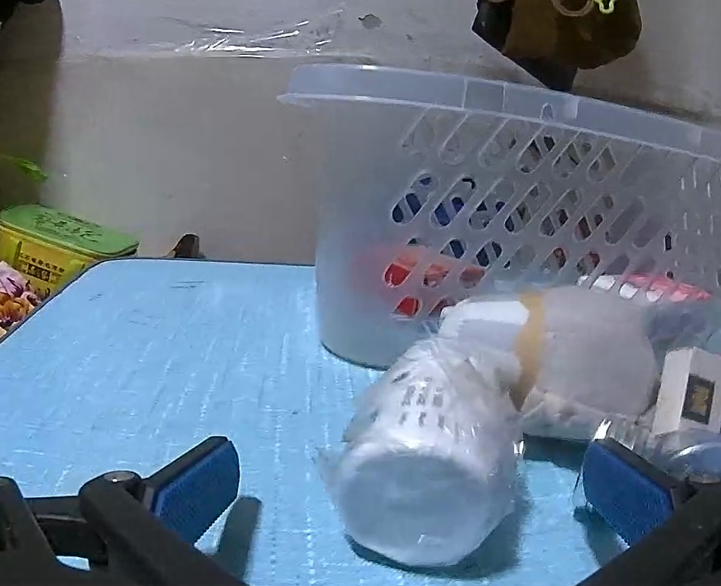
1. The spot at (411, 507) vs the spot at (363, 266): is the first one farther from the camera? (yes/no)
no
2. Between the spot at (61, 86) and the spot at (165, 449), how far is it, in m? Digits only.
1.07
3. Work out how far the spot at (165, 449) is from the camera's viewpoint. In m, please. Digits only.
0.18
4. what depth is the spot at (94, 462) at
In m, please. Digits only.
0.17
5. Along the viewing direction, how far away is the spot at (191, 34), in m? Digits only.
0.97
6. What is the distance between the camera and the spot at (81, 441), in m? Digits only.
0.18
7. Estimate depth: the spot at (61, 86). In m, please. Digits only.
0.98
